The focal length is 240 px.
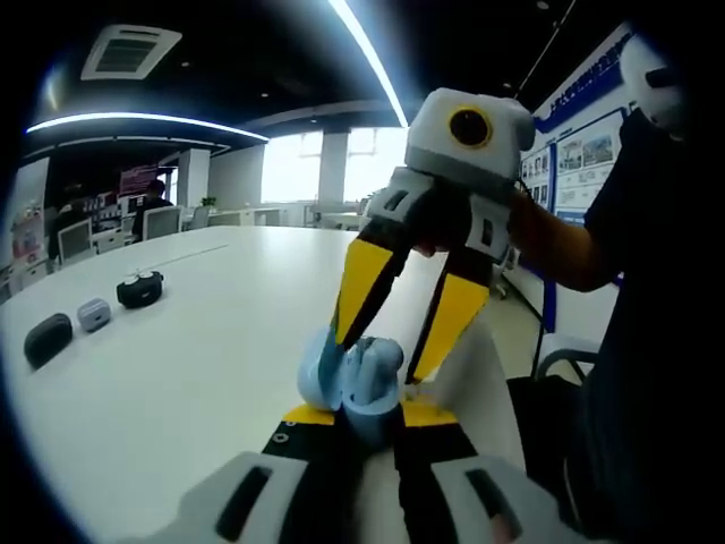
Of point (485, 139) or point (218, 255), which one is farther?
point (218, 255)

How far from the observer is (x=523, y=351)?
1497mm

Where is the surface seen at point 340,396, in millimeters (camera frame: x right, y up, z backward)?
(-12, -45, -92)

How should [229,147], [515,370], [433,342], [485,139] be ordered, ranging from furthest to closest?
[229,147] → [515,370] → [485,139] → [433,342]

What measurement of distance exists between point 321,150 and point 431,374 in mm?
5597

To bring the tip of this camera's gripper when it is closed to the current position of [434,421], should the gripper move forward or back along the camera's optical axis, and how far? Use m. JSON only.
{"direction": "back", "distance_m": 0.045}

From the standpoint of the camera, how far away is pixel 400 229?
115 millimetres

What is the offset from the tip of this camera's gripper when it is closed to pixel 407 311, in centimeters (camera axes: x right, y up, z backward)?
(4.4, 2.5, -13.0)

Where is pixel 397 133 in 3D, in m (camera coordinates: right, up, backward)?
(0.599, 3.209, -4.209)

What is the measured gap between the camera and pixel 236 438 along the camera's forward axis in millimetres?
89

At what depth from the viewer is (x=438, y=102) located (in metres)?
0.10

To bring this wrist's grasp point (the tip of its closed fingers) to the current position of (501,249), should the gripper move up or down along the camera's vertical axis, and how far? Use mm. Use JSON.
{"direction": "up", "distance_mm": 70}

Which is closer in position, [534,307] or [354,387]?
[354,387]

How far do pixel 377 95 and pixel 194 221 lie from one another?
3.42m

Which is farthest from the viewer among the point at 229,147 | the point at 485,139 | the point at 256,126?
the point at 229,147

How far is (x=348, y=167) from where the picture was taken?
4630 mm

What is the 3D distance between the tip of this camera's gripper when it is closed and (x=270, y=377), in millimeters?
63

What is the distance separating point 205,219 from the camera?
95.20 inches

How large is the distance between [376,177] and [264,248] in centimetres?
463.2

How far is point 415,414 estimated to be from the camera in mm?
85

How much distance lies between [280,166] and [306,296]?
5867mm

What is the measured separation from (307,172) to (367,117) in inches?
72.76

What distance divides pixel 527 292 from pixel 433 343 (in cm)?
297.0

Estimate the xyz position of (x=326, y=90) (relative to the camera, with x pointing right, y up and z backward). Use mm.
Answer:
(-665, 3159, -2818)

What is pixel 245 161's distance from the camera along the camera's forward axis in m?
5.01

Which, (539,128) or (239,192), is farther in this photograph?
(239,192)

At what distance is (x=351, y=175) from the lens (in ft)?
15.30
